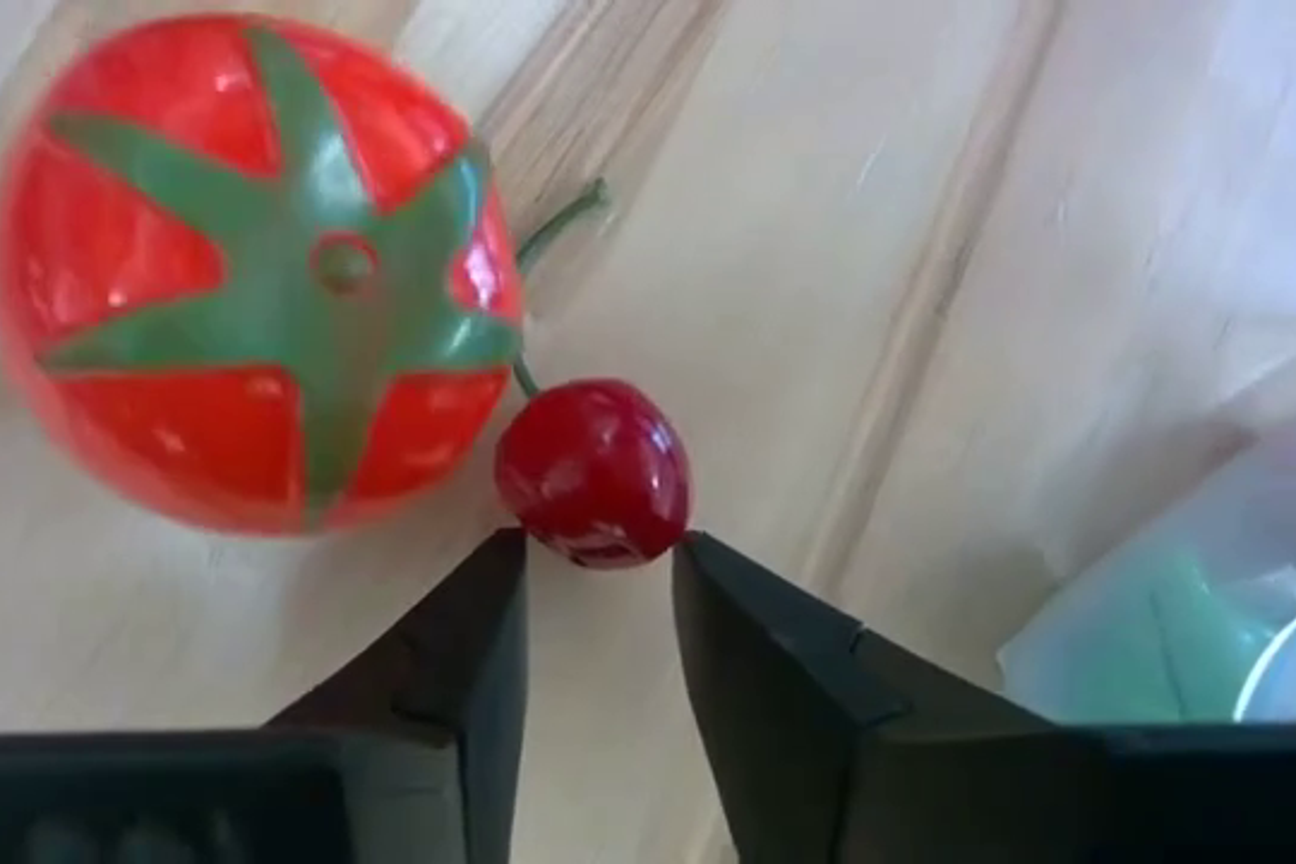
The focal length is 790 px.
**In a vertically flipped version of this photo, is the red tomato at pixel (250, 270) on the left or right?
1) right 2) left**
2) left

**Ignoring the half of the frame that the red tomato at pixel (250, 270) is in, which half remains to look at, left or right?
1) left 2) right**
2) right

